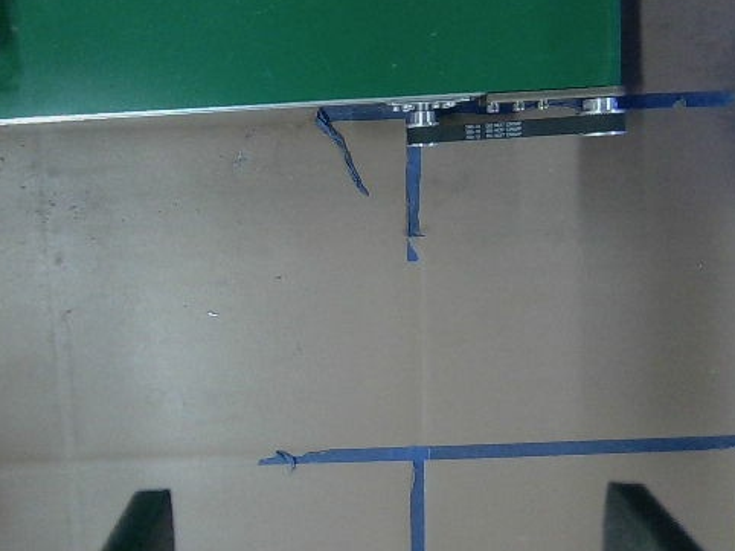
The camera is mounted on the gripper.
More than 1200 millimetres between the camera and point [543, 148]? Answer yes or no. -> No
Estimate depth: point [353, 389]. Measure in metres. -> 0.502 metres
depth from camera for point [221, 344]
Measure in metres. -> 0.492 metres
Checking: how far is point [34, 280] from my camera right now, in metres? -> 0.478 metres
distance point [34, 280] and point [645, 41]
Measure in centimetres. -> 44.1 centimetres
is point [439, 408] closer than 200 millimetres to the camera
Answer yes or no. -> No
